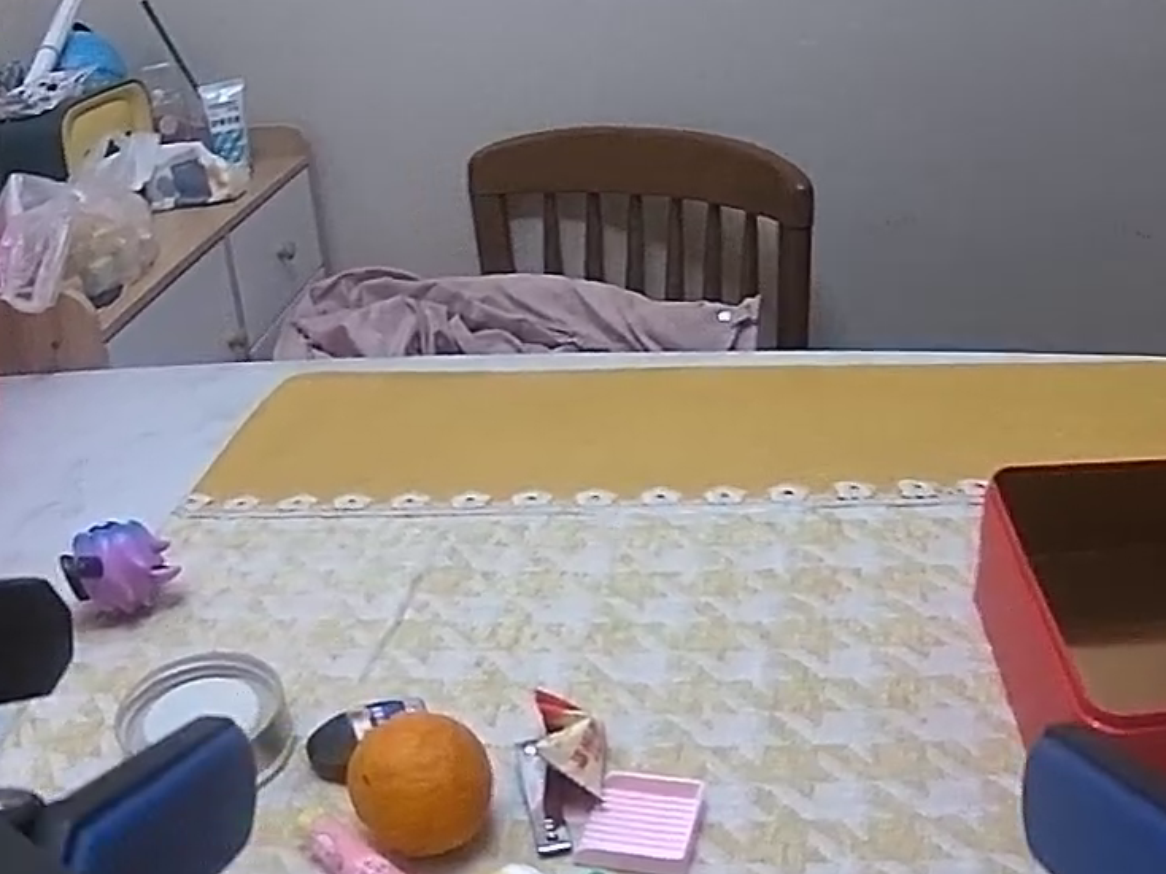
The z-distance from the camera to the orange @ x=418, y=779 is 40.1 cm.
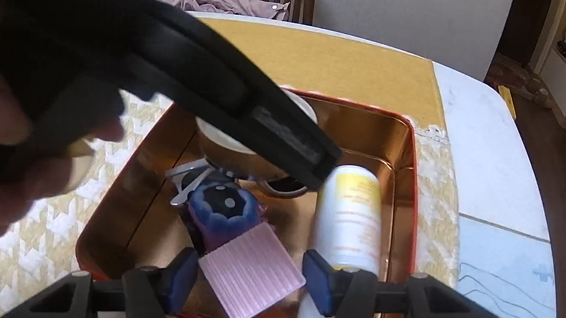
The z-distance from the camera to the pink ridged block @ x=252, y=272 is 14.2 cm.
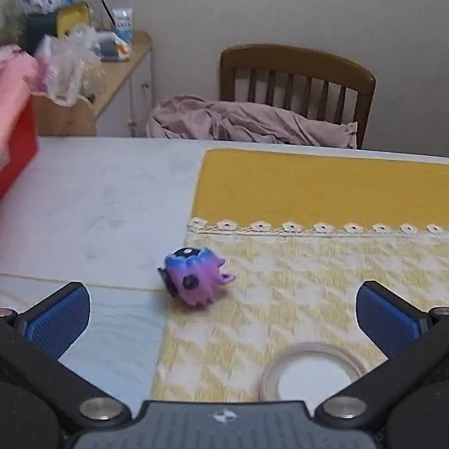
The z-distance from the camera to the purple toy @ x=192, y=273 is 32.1 cm.
